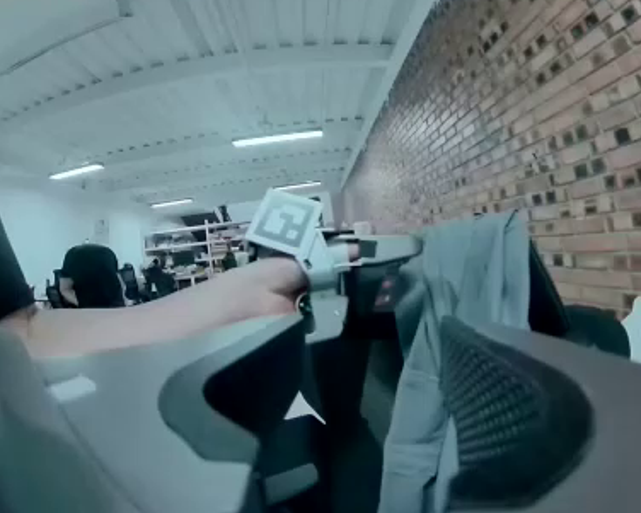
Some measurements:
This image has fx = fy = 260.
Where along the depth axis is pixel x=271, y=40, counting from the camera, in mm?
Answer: Depth: 1811 millimeters.
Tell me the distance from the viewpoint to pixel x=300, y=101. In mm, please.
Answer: Maybe 3024 millimeters.
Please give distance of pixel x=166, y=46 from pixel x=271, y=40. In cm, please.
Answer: Roughly 98.6 centimeters in a straight line.
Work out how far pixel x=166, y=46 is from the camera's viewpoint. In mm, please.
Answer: Depth: 1709 millimeters.
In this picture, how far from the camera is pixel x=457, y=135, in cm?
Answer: It's roughly 119.2 centimeters from the lens.
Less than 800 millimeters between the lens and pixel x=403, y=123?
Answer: No
